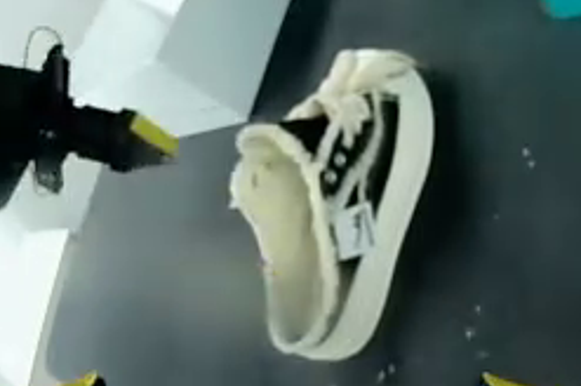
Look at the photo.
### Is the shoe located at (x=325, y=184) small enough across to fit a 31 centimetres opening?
Yes.

